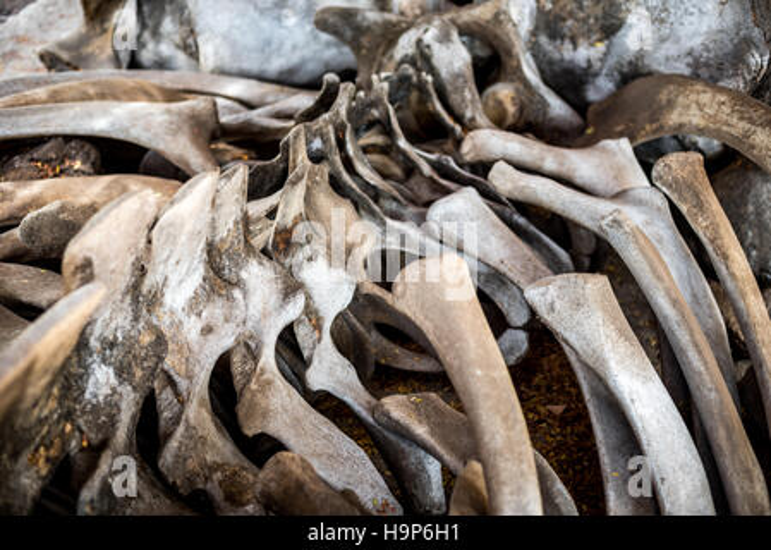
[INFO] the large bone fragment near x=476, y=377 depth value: 77.7 centimeters
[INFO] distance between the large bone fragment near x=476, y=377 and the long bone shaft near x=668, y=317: 24.3 centimeters
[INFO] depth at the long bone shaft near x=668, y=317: 88.9 centimeters
